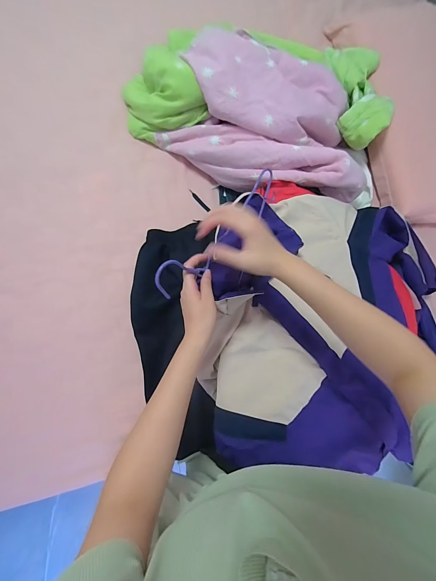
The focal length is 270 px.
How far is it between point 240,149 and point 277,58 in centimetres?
26.5

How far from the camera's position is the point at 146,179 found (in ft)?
2.542

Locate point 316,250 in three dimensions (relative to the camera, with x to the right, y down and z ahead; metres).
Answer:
(0.210, -0.086, 0.578)

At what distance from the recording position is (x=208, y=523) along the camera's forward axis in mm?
262

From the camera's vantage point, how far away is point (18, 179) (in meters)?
0.706

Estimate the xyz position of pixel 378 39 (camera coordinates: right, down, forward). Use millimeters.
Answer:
(538, -840, 908)

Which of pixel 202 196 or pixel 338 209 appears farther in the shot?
pixel 202 196

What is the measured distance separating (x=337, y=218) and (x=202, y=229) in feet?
1.321

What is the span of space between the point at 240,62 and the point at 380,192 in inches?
21.51

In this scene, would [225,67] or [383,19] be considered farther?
[383,19]

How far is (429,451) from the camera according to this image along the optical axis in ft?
0.787

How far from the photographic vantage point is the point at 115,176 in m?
0.746

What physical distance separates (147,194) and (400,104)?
0.827m

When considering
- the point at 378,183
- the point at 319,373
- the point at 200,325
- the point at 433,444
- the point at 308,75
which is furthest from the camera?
the point at 378,183

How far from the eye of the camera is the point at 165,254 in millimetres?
728

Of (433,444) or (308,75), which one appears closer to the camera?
(433,444)

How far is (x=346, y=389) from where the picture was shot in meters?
0.525

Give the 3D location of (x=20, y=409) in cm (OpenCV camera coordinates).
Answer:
(-60.7, 36.8, 83.7)

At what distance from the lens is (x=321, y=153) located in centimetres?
65.5

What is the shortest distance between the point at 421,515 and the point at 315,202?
55.1 centimetres

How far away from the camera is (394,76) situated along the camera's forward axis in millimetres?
856

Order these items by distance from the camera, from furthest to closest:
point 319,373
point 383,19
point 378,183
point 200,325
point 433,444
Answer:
point 383,19, point 378,183, point 319,373, point 200,325, point 433,444

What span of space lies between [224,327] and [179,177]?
0.509 meters
